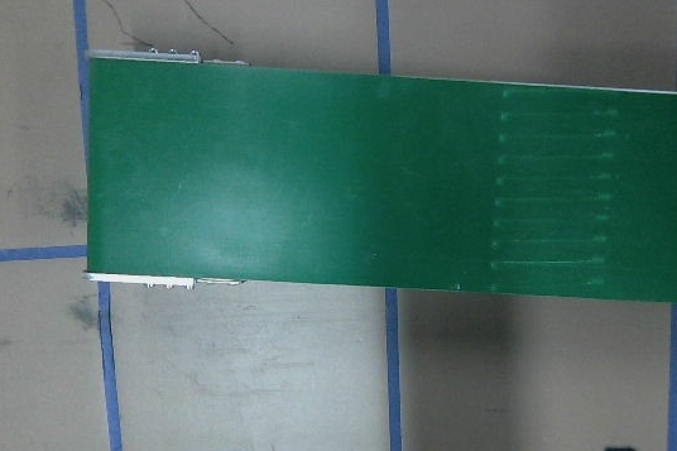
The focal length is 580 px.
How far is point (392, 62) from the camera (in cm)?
47.8
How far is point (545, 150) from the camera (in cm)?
41.5
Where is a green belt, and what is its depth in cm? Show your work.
Pixel: (345, 174)
Edge pixels: (425, 288), (437, 79)
Span in pixels = √((437 − 425)² + (288 − 79)²) = 209 px
True span ≈ 14.8 cm
Depth = focal length × true span / span in pixels = 580 × 14.8 / 209 = 41.1 cm
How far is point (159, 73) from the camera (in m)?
0.407
